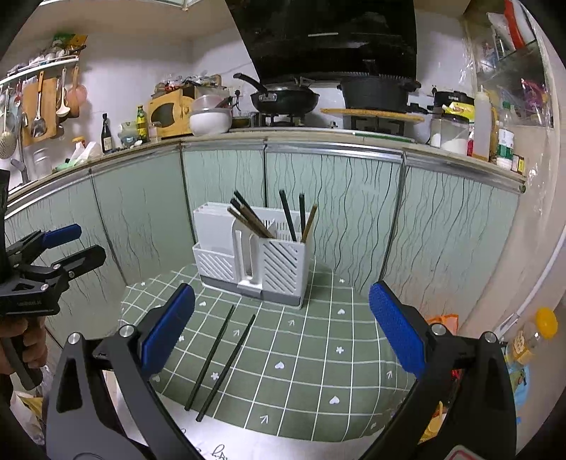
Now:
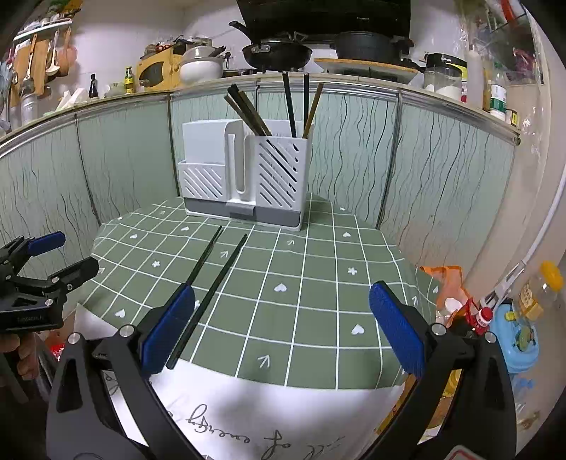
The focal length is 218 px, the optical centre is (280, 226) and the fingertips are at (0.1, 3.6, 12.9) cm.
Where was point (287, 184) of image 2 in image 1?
[288, 276]
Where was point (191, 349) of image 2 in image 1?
[213, 409]
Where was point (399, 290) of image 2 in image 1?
[376, 368]
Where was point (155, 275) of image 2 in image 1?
[181, 349]
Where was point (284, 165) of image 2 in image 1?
[285, 262]
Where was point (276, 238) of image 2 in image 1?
[279, 317]
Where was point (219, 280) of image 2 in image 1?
[233, 357]
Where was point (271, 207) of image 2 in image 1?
[275, 291]
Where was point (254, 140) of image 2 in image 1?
[258, 241]
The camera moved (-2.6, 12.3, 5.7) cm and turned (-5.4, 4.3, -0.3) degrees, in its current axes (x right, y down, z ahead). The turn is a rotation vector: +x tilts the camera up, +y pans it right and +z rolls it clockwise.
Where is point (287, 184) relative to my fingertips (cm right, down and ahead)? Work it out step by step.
Same point in image 1: (288, 276)
Lens distortion: small
Without the rotation = (288, 276) rotated by (5.4, -4.3, 0.3) degrees = (271, 255)
Disparity in y = 255 - 184 = 71 px
Pixels from centre = 255 - 226 = 29 px
Depth = (focal length * move down - pixels from centre * move ahead) / disparity = (218 * 12.3 - 29 * 5.7) / 71 = (2681.4 - 165.3) / 71 = 2516.1 / 71 = 35.4 cm
Right of the camera = (x - centre x) * depth / focal length = (287 - 280) * 35.4 / 218 = 1.1 cm
Down from the camera = (y - centre y) * depth / focal length = (184 - 226) * 35.4 / 218 = -6.8 cm
From the fingertips = (right, down, depth) - fingertips = (1.1, -6.8, 35.4) - (0.1, 3.6, 12.9) = (1.0, -10.4, 22.5) cm
Between the fingers? no
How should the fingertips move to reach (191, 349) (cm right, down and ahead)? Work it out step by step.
Same point in image 1: (213, 409)
Lens distortion: too large to triangulate
Depth by eye ≈ 18.8 cm
Right of the camera ≈ -9.4 cm
Down from the camera ≈ 13.0 cm
From the fingertips = (right, down, depth) - fingertips = (-9.4, 13.0, 18.8) - (0.1, 3.6, 12.9) = (-9.5, 9.4, 5.9) cm
Between the fingers? no
